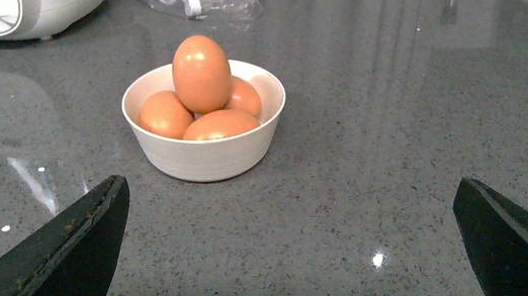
The distance from the camera to the white bowl at (206, 160) is 26.3 centimeters.
Centering the tool tip on the white bowl at (206, 160) calls for a sideways translation of 3.8 centimeters to the left.
